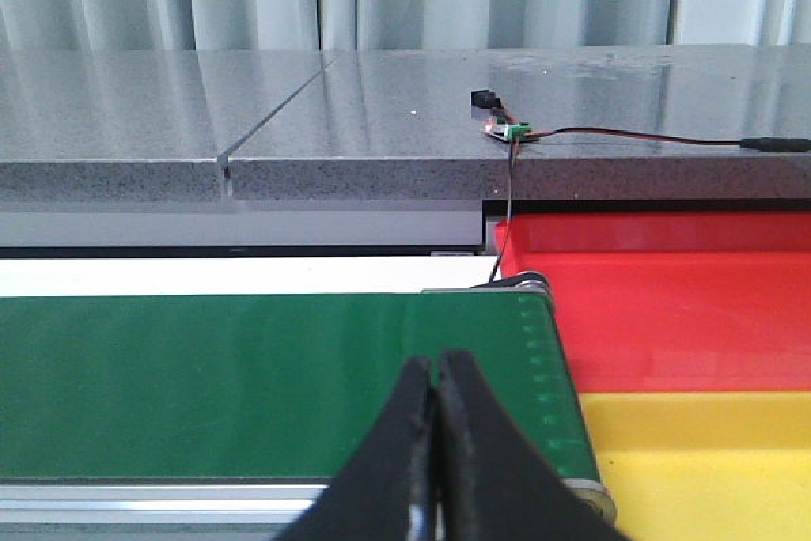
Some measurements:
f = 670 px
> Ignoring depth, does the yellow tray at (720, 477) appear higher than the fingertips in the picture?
No.
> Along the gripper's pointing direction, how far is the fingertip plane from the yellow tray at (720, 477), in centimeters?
Still 18.6 cm.
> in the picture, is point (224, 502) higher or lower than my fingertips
Point (224, 502) is lower in the picture.
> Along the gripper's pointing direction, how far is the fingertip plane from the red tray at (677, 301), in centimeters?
Still 37.0 cm.
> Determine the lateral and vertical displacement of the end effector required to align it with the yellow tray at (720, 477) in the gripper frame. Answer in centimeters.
It's 14.6 cm right and 17.6 cm down.
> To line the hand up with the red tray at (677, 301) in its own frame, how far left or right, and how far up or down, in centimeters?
Shift 18.5 cm right and 16.8 cm down.
